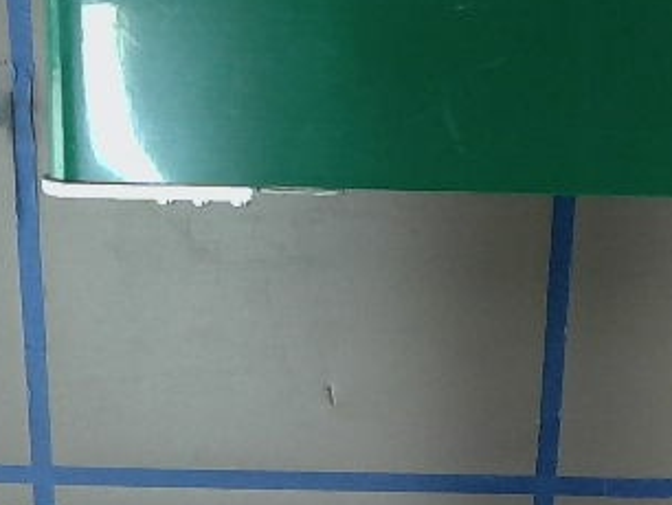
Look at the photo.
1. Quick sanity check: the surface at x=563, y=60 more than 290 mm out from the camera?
Yep
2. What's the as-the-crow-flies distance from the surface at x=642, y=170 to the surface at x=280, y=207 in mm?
158
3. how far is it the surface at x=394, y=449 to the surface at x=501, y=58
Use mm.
208
